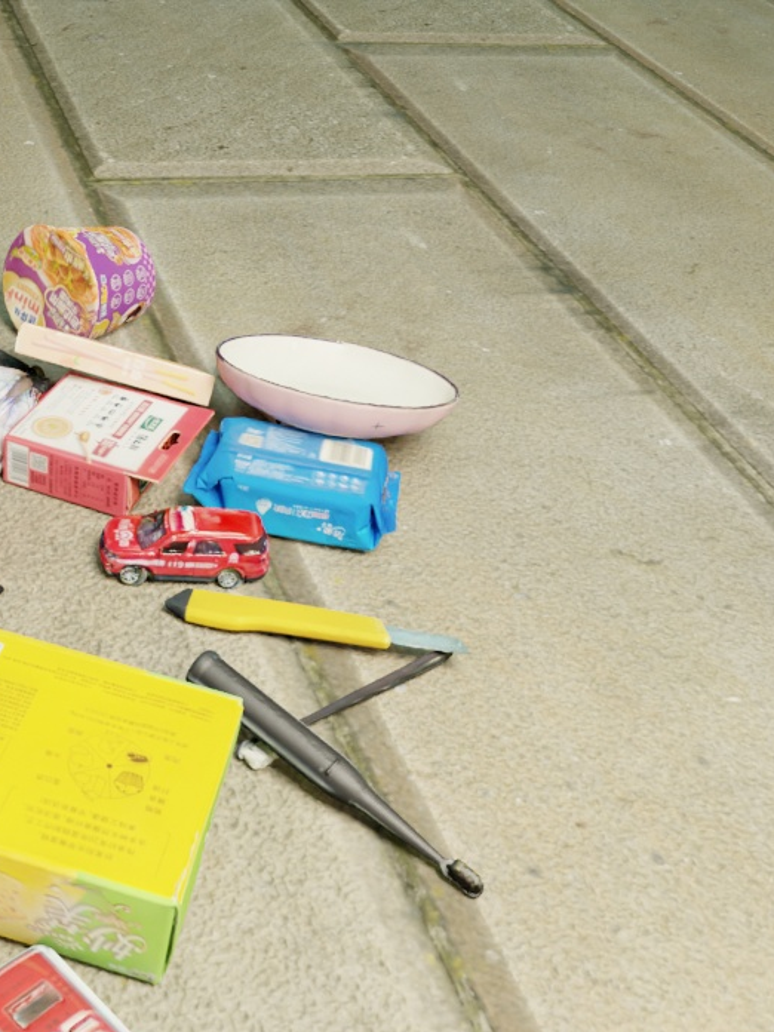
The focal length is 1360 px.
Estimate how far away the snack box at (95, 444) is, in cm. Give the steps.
Edge pixels: (3, 477), (212, 410)
Real size across the view ~ 16.7 cm
Size in the image = sqrt((212 - 3)**2 + (477 - 410)**2) = 219 px
Depth = focal length * real size / size in the image = 1360 * 16.7 / 219 = 103.7 cm
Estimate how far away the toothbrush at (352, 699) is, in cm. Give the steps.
Edge pixels: (238, 758), (450, 656)
Real size across the view ~ 14.9 cm
Size in the image = sqrt((450 - 238)**2 + (758 - 656)**2) = 235 px
Depth = focal length * real size / size in the image = 1360 * 14.9 / 235 = 86.2 cm
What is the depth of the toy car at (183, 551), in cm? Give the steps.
Edge pixels: (98, 543), (268, 548)
Real size across the view ~ 11.9 cm
Size in the image = sqrt((268 - 98)**2 + (548 - 543)**2) = 170 px
Depth = focal length * real size / size in the image = 1360 * 11.9 / 170 = 95.2 cm
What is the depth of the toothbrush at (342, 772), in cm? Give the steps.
Edge pixels: (190, 664), (482, 892)
Real size across the view ~ 21.6 cm
Size in the image = sqrt((482 - 190)**2 + (892 - 664)**2) = 370 px
Depth = focal length * real size / size in the image = 1360 * 21.6 / 370 = 79.4 cm
